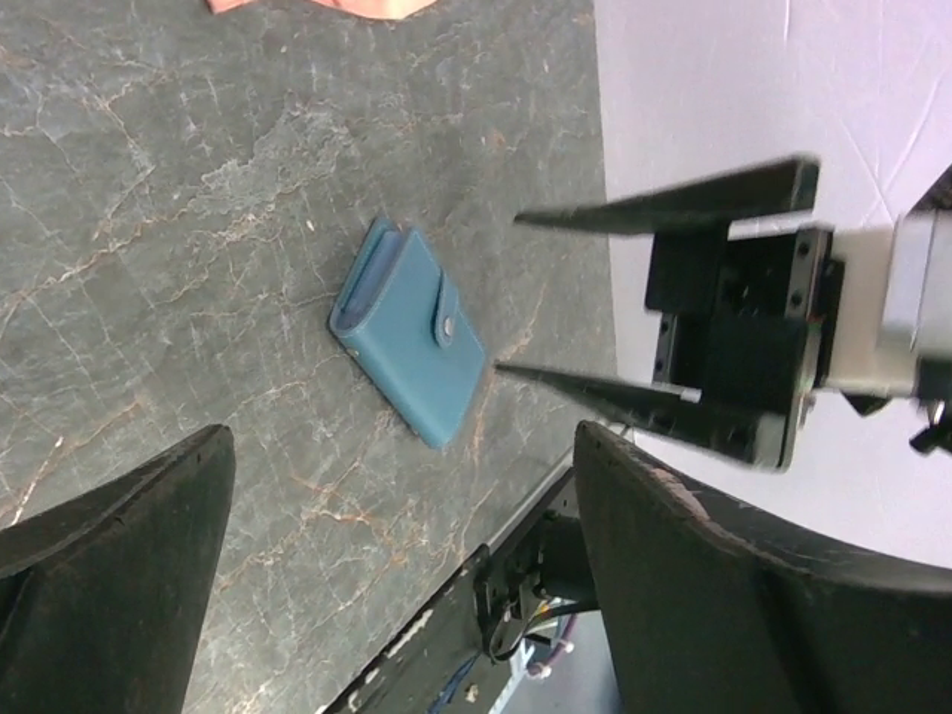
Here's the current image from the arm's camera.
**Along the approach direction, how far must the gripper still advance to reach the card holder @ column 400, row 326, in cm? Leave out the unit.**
13.2

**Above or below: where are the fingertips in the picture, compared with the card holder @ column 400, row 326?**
below

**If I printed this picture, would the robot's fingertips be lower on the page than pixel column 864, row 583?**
no

